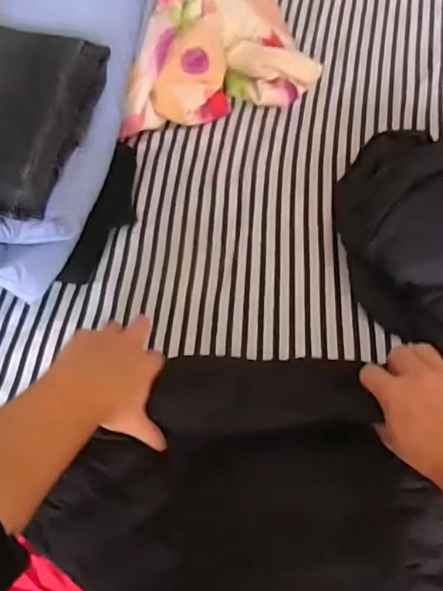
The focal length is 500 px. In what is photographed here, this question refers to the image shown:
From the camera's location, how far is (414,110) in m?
0.845

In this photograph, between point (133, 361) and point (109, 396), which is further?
point (133, 361)

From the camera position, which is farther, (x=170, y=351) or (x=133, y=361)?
(x=170, y=351)

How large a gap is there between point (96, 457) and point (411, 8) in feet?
3.121

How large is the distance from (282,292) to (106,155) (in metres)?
0.303

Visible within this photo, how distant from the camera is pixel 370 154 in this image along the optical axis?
715mm

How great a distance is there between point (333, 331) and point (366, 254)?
10.0 cm

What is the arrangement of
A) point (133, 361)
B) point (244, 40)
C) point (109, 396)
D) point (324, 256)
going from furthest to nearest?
point (244, 40), point (324, 256), point (133, 361), point (109, 396)

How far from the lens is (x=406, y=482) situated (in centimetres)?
46.9

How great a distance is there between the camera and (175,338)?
2.036ft

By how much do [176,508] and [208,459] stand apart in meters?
0.060

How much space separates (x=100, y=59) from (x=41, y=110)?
130 mm

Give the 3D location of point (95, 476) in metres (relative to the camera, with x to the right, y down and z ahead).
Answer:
(-0.125, 0.178, 0.461)

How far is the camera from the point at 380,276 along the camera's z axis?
2.027ft

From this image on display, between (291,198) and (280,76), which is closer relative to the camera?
(291,198)

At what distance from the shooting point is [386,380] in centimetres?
46.4

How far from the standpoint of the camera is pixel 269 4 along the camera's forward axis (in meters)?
0.945

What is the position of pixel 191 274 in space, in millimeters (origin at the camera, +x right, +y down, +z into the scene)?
(-43, -26, 692)

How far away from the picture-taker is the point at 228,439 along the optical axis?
0.513 metres

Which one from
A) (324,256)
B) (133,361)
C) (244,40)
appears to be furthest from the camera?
(244,40)

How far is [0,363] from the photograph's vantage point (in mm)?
592

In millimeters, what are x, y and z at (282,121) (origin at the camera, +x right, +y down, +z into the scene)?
(91, -267, 834)

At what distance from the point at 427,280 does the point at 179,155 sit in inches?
16.38
